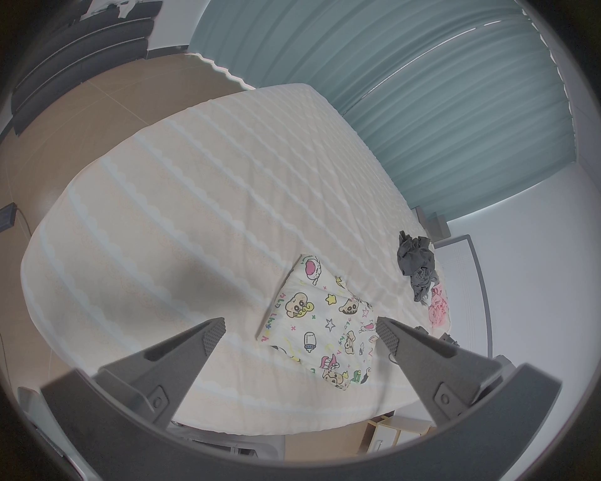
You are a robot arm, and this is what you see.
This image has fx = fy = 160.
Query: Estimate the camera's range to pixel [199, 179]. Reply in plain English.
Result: The camera is separated from pixel [199, 179] by 24.7 centimeters.
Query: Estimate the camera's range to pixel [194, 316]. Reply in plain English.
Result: The camera is separated from pixel [194, 316] by 18.2 centimeters.
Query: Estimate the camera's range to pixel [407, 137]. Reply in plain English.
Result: The camera is separated from pixel [407, 137] by 109.1 centimeters.
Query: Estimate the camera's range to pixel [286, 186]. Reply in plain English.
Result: The camera is separated from pixel [286, 186] by 37.5 centimeters.
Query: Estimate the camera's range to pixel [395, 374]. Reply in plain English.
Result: The camera is separated from pixel [395, 374] by 43.0 centimeters.
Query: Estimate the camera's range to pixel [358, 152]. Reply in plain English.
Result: The camera is separated from pixel [358, 152] by 83.5 centimeters.
